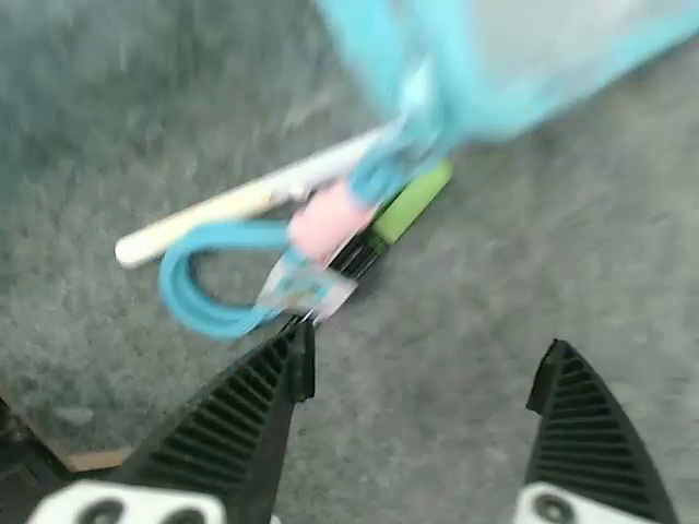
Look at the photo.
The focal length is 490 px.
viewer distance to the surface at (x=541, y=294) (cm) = 23.0
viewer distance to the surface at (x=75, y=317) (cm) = 20.1
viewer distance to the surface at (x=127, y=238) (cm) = 20.2
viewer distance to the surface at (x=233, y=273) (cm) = 20.9
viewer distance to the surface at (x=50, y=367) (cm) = 20.2
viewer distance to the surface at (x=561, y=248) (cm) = 23.0
